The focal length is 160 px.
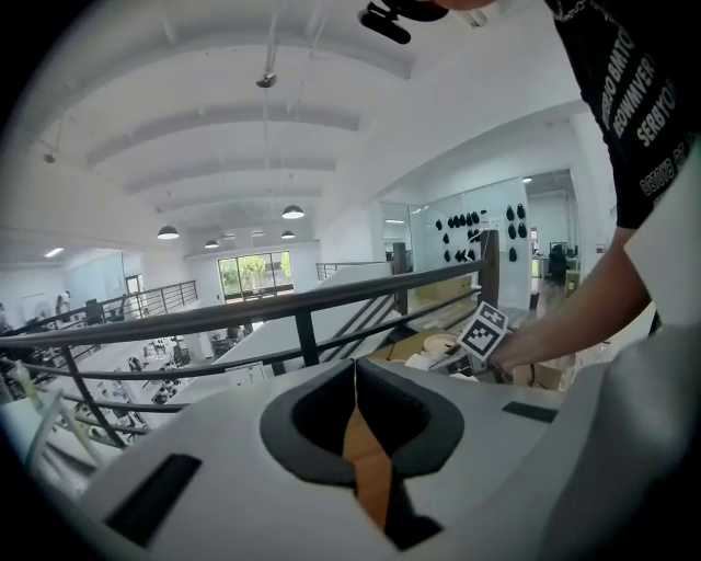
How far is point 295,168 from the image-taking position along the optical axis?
3.374 meters

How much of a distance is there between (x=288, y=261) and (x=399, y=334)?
510.0cm

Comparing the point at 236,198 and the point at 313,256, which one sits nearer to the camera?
the point at 236,198

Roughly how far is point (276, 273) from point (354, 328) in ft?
16.053

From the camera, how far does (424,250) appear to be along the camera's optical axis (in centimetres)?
384.0

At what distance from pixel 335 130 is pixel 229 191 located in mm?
3333

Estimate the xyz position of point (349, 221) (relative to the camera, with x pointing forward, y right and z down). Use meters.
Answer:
(3.931, -0.031, -1.421)

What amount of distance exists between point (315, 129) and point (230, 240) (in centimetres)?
471.0

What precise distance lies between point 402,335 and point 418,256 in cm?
231.6

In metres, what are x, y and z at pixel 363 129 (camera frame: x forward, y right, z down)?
(2.403, 0.217, -2.738)

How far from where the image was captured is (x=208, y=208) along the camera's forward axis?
388.1 centimetres

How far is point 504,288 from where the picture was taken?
7.661 ft

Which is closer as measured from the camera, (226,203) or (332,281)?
(332,281)

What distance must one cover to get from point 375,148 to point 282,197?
3.404m

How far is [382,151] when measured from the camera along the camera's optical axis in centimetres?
210.2

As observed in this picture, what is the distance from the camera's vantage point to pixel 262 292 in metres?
5.833

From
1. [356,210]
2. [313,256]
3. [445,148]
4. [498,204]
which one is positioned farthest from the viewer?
[313,256]

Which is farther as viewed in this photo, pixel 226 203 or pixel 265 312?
pixel 226 203

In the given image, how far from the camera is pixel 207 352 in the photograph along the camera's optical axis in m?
5.438

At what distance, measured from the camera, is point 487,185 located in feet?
7.379

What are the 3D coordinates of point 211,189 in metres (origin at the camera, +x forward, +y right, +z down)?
(3.241, -3.641, -2.375)

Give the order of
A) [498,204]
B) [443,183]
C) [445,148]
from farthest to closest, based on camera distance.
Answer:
[443,183] → [498,204] → [445,148]

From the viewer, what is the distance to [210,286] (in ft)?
17.322
